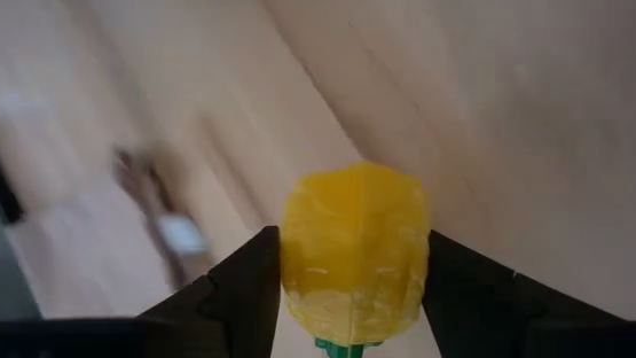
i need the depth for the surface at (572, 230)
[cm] 13.8
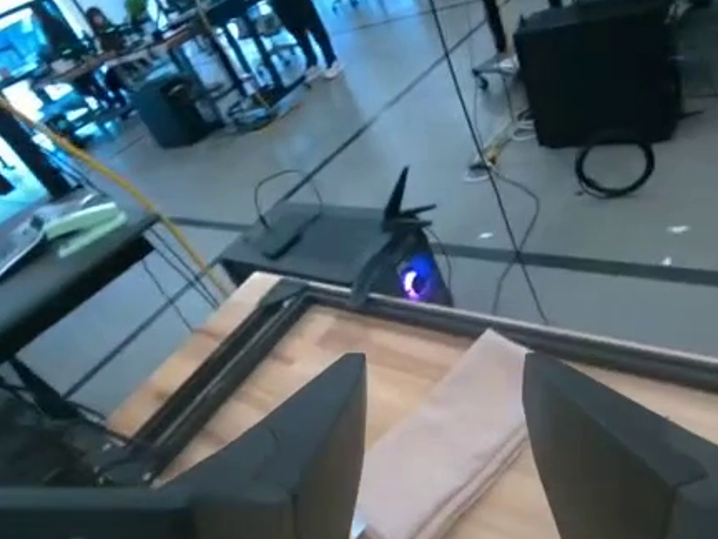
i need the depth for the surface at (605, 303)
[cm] 167.9
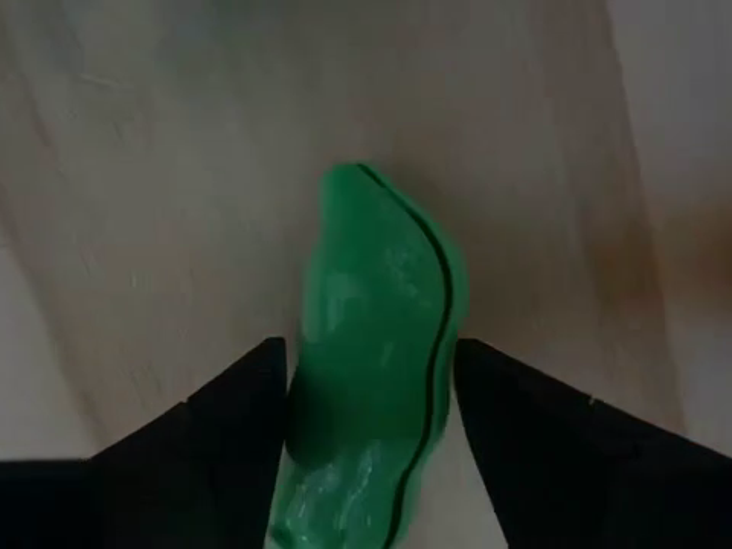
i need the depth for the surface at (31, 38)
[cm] 10.1
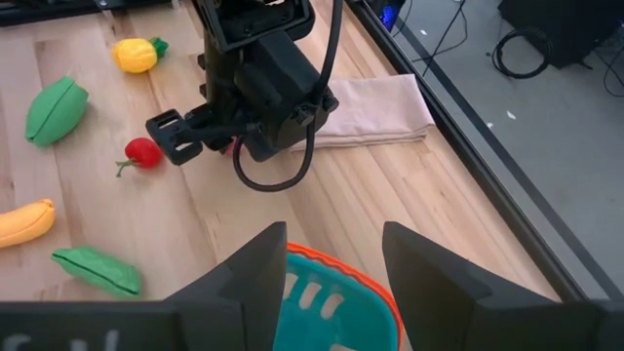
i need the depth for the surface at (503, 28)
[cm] 209.1
